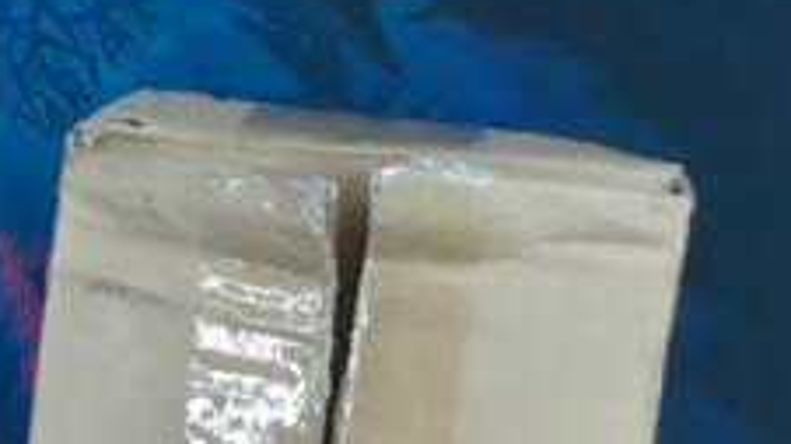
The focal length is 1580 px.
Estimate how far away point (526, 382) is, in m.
0.267
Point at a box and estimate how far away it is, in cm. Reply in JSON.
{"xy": [295, 242], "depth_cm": 26.4}
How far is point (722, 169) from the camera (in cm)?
41.1
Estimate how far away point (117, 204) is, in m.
0.274
